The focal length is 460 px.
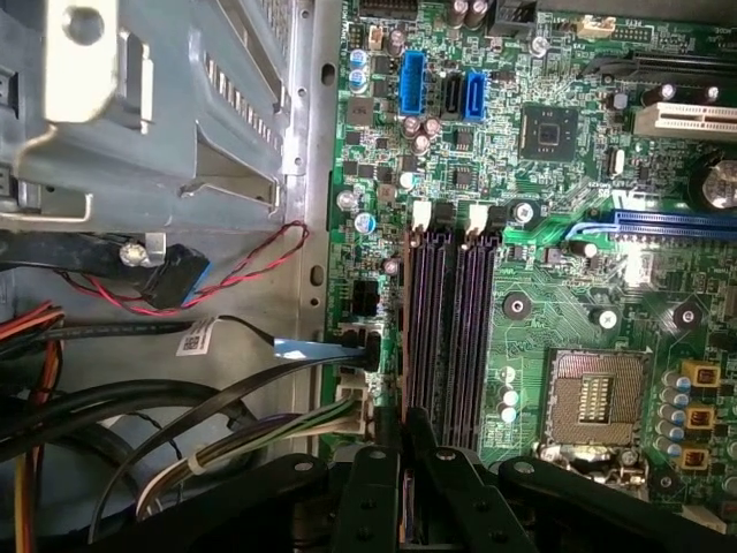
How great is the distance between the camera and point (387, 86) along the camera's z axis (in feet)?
0.583

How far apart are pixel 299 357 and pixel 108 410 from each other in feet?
0.215

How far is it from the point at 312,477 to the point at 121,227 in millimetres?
67

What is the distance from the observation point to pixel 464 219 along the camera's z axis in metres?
0.169

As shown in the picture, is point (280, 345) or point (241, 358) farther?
point (241, 358)

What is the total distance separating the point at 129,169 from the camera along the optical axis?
0.060 meters

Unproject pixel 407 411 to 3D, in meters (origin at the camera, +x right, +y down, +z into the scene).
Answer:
(0.013, 0.044, 0.154)

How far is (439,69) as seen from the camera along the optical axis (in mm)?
178

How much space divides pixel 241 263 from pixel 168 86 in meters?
0.129

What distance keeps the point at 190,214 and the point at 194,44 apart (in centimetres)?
3.0

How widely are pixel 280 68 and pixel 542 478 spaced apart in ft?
0.485

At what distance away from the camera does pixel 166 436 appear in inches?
5.92

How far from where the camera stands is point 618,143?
185 millimetres

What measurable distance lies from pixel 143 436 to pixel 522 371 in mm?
161

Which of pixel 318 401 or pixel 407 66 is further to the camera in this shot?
pixel 318 401

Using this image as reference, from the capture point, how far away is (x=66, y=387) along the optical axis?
198mm

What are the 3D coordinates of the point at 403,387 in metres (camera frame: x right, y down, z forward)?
(0.014, 0.042, 0.182)

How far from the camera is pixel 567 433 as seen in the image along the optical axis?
0.640ft

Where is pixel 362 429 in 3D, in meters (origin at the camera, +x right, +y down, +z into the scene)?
(-0.003, 0.055, 0.170)

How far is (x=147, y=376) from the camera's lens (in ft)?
0.652
